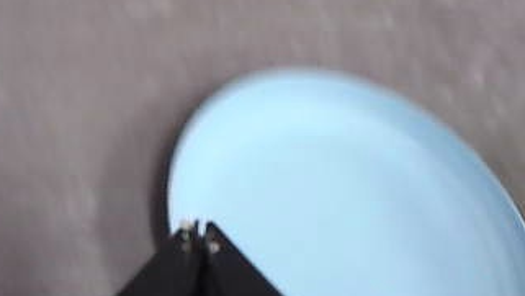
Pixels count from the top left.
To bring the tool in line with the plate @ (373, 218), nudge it right.
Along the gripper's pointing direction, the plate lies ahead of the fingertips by 24.1 cm.
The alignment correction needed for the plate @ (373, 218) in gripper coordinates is 9.5 cm right and 13.2 cm down.
